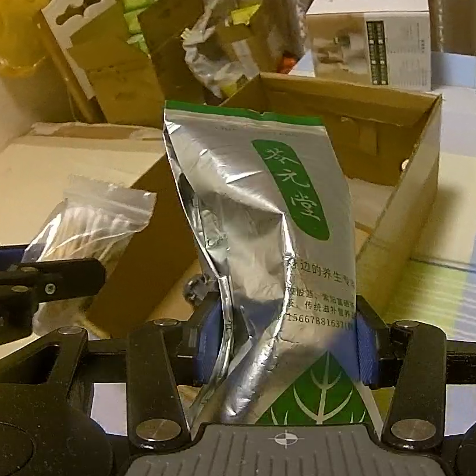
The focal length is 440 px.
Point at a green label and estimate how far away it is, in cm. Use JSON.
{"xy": [291, 177], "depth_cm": 12.6}
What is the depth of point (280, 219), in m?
0.118
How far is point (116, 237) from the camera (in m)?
0.189
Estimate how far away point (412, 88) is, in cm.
62.1
